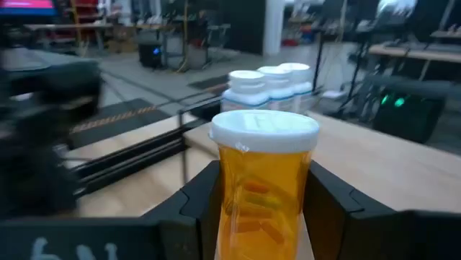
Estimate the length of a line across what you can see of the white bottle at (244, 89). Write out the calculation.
True span ≈ 4.8 cm
Endpoints: (225, 91), (264, 88)
Span in the image = √((264 - 225)² + (91 - 88)²) = 39 px
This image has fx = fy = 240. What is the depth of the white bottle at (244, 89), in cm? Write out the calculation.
Distance from the camera = focal length × true span / span in the image = 240 × 4.8 / 39 = 29.5 cm
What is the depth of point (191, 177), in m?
0.469
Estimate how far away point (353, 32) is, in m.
2.914
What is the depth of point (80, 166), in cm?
45.7
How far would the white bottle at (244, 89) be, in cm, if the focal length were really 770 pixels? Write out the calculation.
Distance from the camera = focal length × true span / span in the image = 770 × 4.8 / 39 = 94.8 cm
